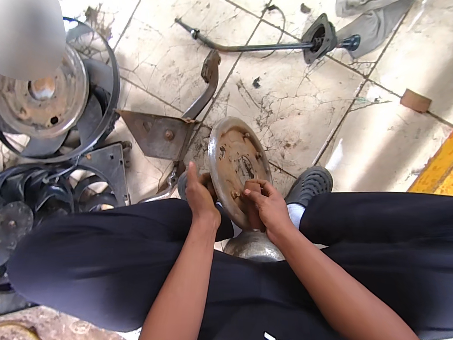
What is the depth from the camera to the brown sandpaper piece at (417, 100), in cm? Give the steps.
Edges: (402, 95), (429, 108)
True size parallel to the image plane ≈ 9.6 cm
Apparent size = √((429 − 402)² + (108 − 95)²) = 30 px
Focal length ≈ 190 px
Depth = focal length × true size / apparent size = 190 × 9.6 / 30 = 60.8 cm
